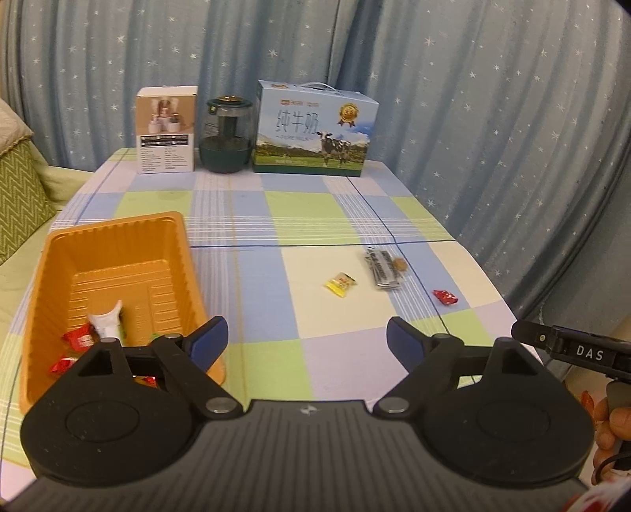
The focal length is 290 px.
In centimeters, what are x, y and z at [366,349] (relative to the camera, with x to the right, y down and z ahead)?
(7.3, 12.6, 35.1)

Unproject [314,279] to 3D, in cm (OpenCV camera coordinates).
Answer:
(0.8, 4.5, 43.0)

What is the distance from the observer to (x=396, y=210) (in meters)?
0.639

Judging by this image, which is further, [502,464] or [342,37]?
[342,37]

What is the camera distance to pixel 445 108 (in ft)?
2.563

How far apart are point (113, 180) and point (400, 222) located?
0.637 m

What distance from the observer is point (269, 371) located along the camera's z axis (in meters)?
0.306

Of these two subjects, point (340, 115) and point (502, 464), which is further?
point (340, 115)

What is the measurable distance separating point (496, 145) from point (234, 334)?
1.045m

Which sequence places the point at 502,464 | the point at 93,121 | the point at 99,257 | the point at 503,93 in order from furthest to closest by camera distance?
the point at 93,121, the point at 503,93, the point at 99,257, the point at 502,464

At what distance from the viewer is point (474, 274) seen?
0.509 meters

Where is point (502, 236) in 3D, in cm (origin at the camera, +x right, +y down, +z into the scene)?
(82.0, -5.6, 105.5)

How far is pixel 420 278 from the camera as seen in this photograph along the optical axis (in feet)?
1.555

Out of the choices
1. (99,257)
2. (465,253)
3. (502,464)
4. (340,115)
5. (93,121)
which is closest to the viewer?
(502,464)

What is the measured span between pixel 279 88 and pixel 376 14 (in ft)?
1.367

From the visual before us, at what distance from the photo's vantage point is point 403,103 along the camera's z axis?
796mm

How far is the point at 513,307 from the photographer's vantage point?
1.255 meters

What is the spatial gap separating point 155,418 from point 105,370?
0.134 ft

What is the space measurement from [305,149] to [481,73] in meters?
0.631

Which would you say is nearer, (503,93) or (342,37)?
(342,37)

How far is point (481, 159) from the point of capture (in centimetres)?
89.4

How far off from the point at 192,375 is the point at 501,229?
1.295 meters

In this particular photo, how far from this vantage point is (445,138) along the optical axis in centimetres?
84.3
